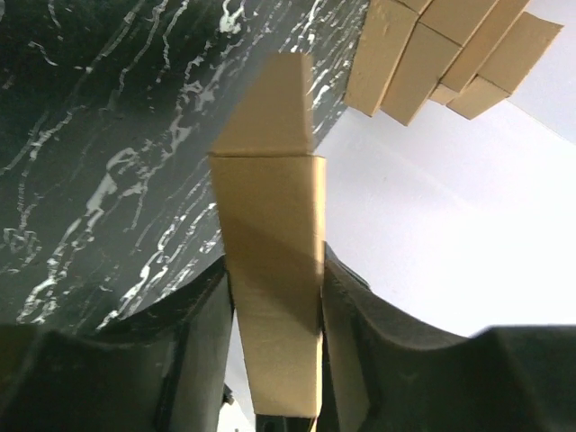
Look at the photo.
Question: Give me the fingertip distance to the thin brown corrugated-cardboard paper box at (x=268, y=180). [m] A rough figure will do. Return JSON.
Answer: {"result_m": 0.06}

